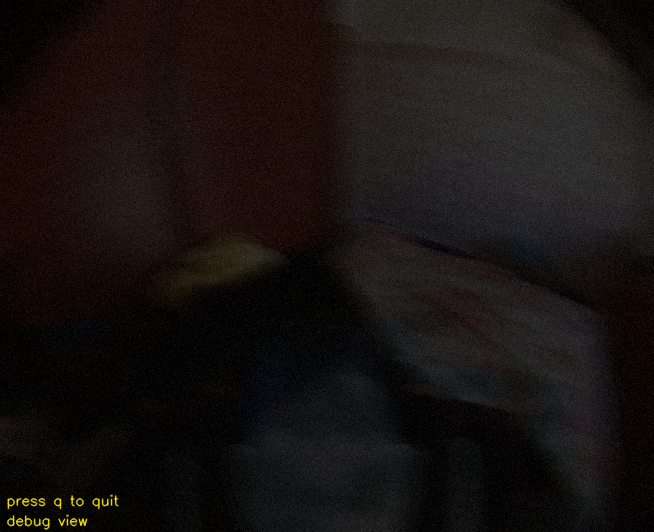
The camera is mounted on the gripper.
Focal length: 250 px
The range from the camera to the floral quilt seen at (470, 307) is 0.89 metres.
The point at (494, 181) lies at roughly 1.37 metres from the camera.
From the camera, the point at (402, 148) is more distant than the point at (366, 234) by 0.38 metres.
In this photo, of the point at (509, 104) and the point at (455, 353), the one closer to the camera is the point at (455, 353).
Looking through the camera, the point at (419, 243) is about 1.27 metres away.
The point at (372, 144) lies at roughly 1.80 metres from the camera.
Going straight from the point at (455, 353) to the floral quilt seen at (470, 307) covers 0.28 metres.
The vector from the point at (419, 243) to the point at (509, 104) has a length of 1.23 metres.
